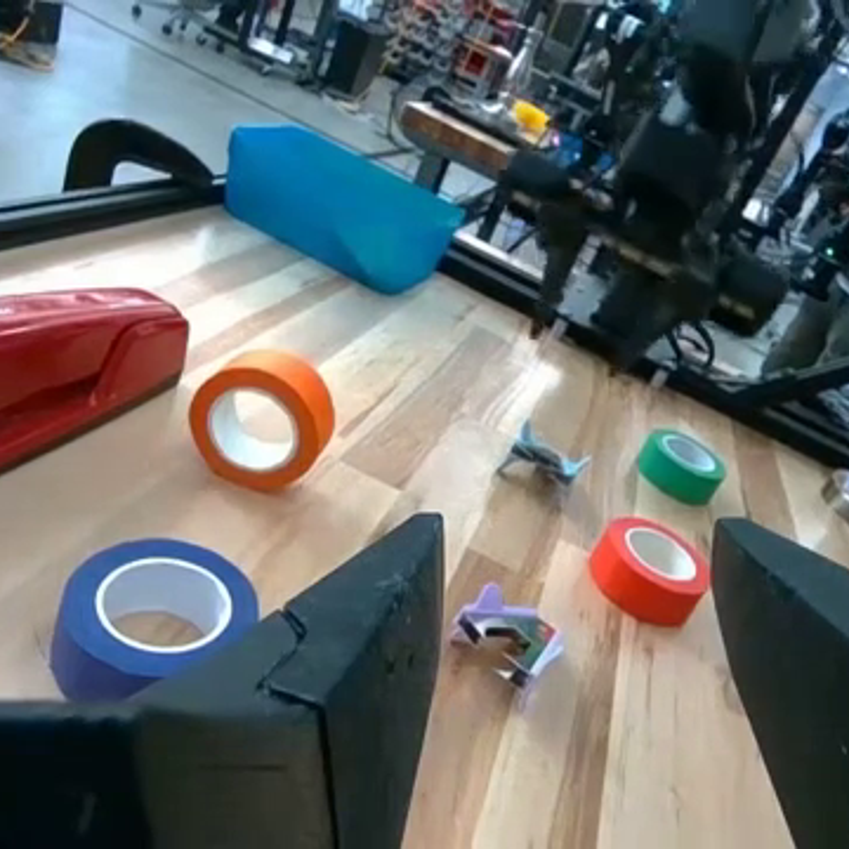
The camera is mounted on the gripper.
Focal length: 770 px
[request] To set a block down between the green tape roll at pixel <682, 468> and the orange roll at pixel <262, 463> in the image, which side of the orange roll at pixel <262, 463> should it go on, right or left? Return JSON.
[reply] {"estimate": "right"}
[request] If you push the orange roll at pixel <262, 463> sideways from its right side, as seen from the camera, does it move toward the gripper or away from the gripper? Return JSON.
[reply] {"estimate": "away from the gripper"}
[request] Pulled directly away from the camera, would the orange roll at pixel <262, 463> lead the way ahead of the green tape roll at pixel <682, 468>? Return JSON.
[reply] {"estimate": "no"}
